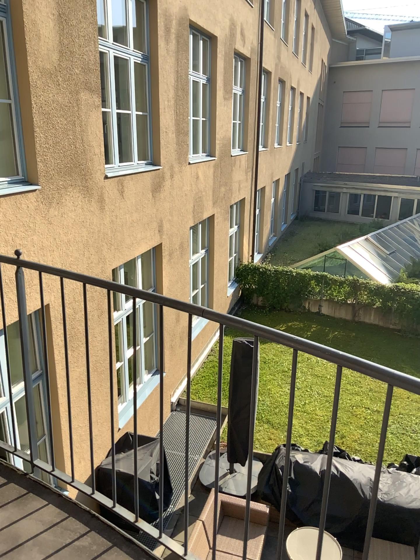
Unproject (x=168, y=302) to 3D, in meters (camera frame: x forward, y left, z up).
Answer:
(1.53, 0.14, -0.08)

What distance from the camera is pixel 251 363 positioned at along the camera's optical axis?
53.0 inches

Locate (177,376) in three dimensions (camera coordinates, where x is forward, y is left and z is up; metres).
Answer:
(1.53, 0.11, -0.32)

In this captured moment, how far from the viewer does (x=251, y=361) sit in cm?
135

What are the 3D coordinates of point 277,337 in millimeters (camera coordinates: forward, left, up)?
(1208, -174, -152)

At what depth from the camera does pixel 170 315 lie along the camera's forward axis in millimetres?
1511

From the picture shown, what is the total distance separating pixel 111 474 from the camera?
6.21ft

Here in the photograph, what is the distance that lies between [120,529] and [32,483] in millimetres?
506

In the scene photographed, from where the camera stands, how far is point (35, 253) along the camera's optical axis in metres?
4.93

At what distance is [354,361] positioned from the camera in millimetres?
1062

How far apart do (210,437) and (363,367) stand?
0.66 meters

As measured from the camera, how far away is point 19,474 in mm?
2139

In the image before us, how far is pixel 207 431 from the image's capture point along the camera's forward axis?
1.50 meters

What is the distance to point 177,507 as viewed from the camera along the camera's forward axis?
1.67 metres
